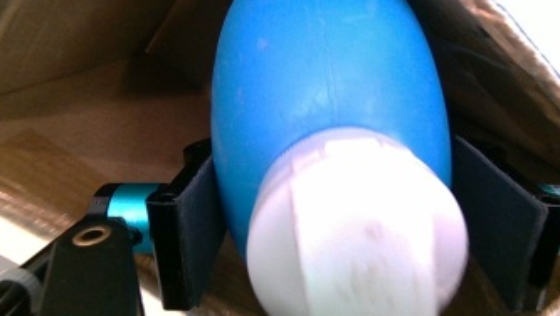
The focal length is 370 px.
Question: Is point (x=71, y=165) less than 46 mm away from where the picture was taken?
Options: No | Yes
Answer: No

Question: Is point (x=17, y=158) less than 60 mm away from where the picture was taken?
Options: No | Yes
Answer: No

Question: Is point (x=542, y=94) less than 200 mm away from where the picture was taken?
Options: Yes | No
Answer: Yes

